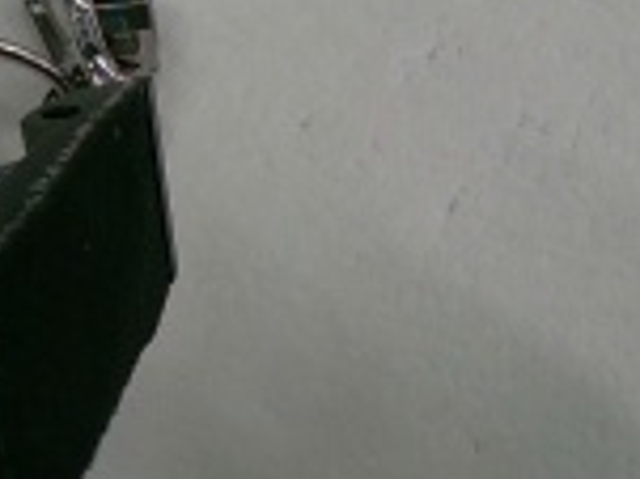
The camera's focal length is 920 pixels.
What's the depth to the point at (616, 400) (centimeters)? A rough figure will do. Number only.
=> 13
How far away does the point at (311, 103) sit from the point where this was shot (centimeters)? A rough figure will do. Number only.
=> 16
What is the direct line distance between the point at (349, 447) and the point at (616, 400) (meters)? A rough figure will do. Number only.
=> 0.04
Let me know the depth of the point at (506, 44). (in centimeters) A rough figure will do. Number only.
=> 17
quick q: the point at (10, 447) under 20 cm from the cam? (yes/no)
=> yes
